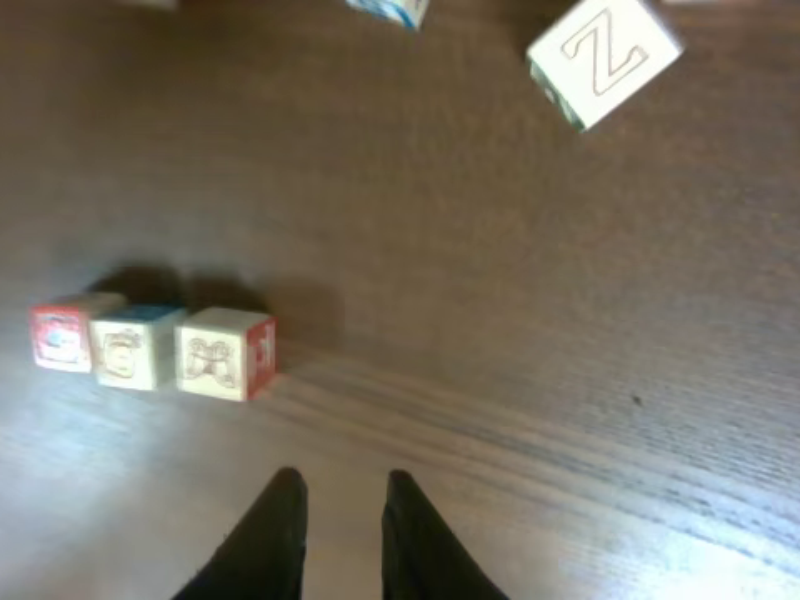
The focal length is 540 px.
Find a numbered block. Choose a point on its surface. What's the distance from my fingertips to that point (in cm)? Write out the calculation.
Where the fingertips would meet: at (339, 496), depth ≈ 9.5 cm
Numbered block: at (224, 335), depth ≈ 21.6 cm
Forward = object depth − fingertip depth = 21.6 − 9.5 = 12.1 cm
Right of the fingertips ≈ -4.6 cm
Down from the fingertips ≈ -2.0 cm
Distance = √(forward² + right² + down²) = √(12.1² + (-4.6)² + (-2.0)²) = 13.1 cm
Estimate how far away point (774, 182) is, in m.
0.17
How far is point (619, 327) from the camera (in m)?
0.20
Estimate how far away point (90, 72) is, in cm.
24.4
